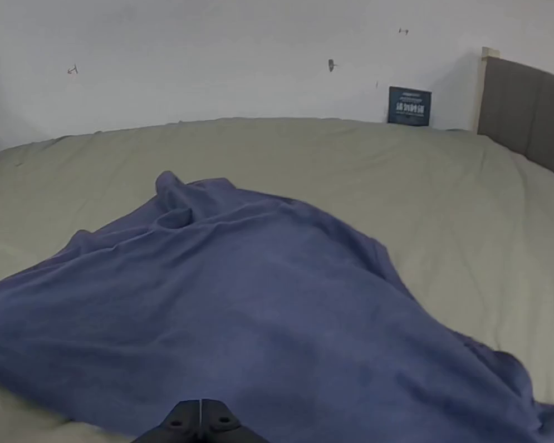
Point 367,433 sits 199 millimetres from the camera.
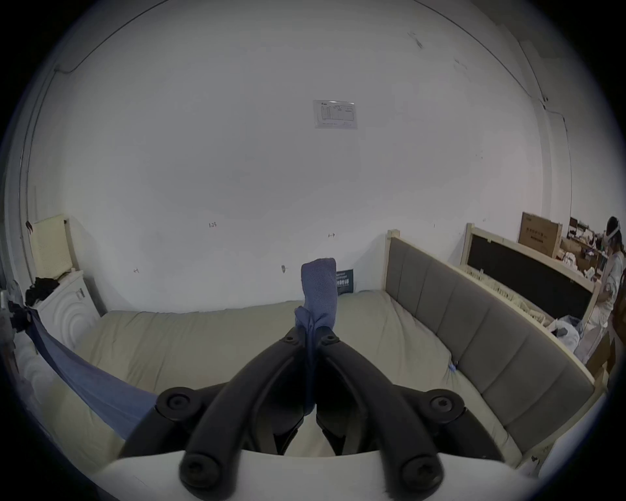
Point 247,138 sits 755 millimetres from the camera.
